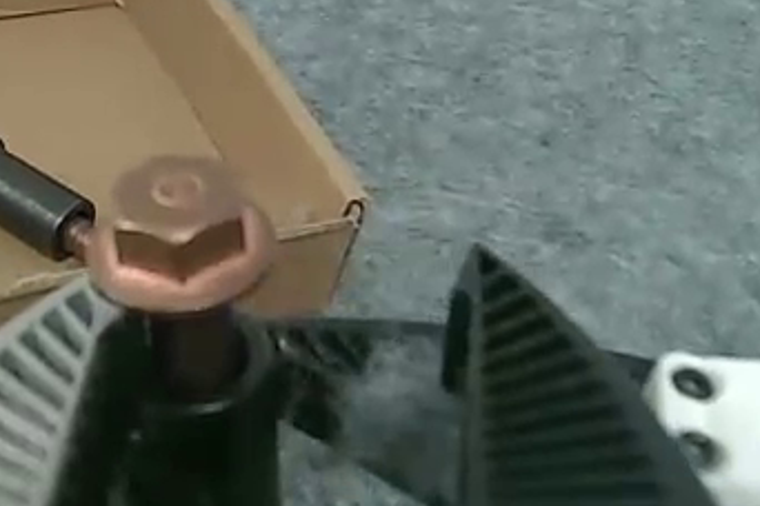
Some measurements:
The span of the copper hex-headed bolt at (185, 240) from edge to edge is 1.9 centimeters.
